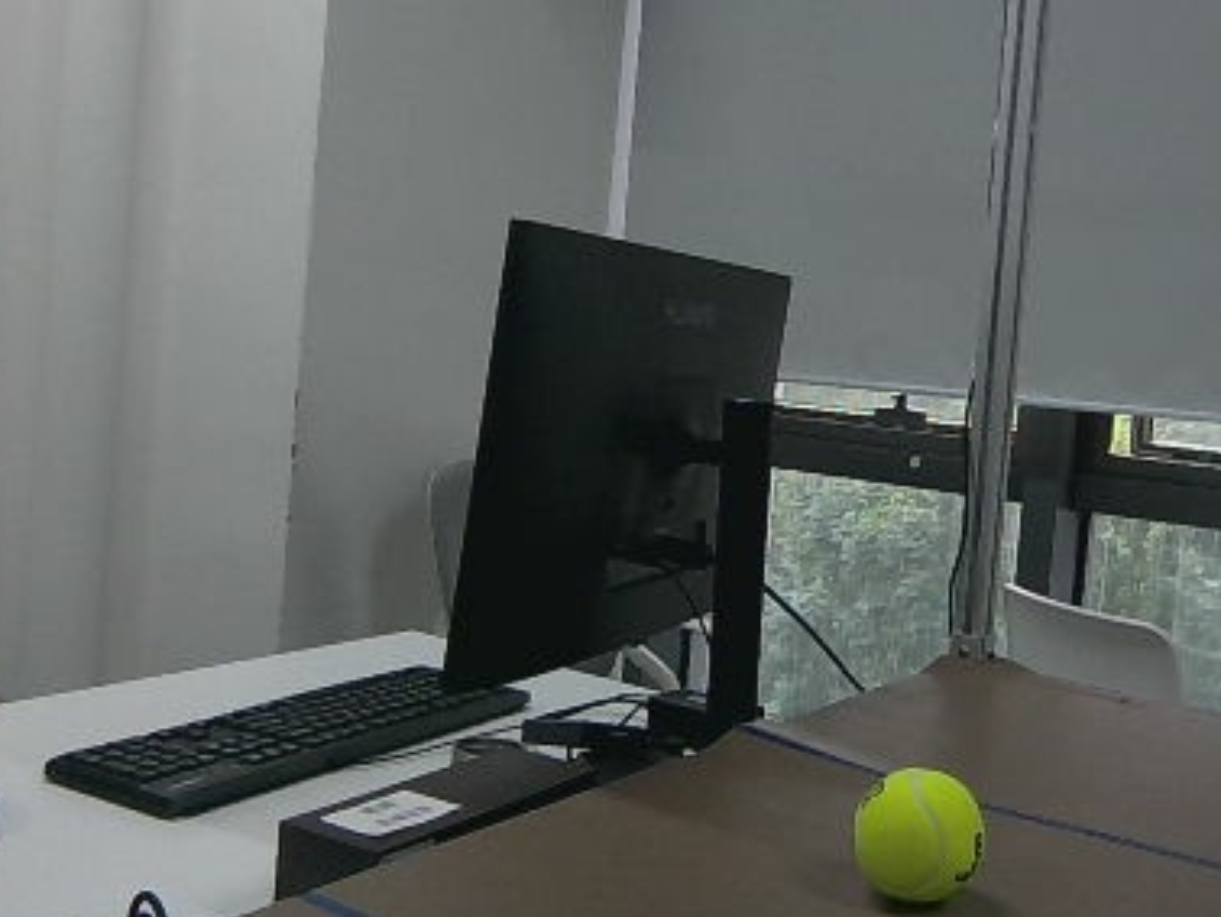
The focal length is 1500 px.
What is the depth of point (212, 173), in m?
2.272
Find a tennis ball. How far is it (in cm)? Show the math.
Pixel: (914, 824)
Edge pixels: (919, 769), (919, 902)
Apparent size = 902 - 769 = 133 px
Physical size ≈ 6.6 cm
Depth = focal length × physical size / apparent size = 1500 × 6.6 / 133 = 74.4 cm
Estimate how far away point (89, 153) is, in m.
2.272
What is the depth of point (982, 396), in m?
1.381
